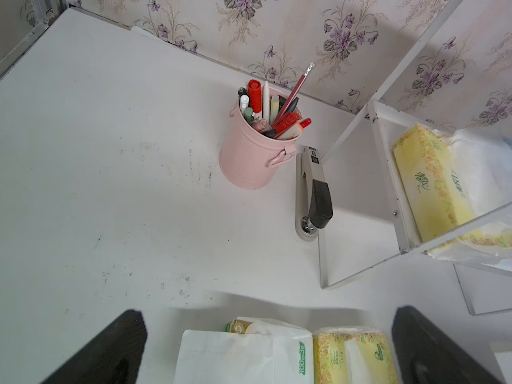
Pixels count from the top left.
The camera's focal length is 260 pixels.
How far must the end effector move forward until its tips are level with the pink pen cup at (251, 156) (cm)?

25.7

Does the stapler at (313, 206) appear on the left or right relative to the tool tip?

right

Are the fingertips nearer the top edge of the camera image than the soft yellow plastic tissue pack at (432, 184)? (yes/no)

No

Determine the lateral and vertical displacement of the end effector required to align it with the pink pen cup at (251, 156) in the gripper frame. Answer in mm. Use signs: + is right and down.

(-27, +52)

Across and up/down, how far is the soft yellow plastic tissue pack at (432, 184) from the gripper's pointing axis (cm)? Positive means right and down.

(+15.0, +3.1)

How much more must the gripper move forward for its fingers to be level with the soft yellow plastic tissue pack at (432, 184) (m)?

0.150

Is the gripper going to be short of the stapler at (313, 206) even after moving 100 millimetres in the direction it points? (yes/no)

Yes

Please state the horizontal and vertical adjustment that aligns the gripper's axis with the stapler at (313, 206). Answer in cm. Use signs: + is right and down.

(+6.0, +12.1)

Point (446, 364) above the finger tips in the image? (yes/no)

No

